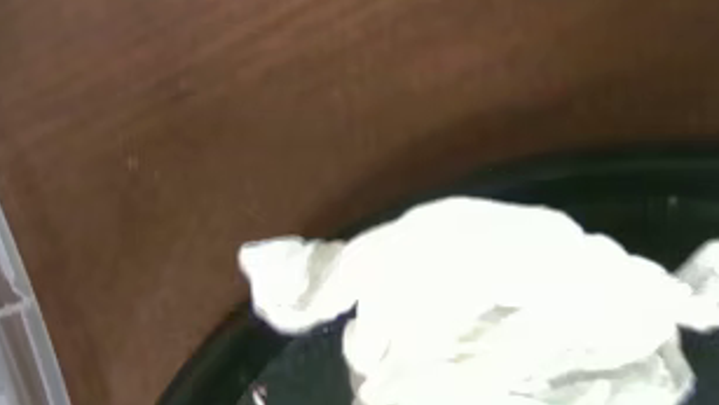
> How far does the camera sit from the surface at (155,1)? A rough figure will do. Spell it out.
twenty-seven centimetres
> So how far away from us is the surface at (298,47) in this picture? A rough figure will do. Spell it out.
twenty-six centimetres
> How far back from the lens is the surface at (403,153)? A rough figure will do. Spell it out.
twenty-four centimetres
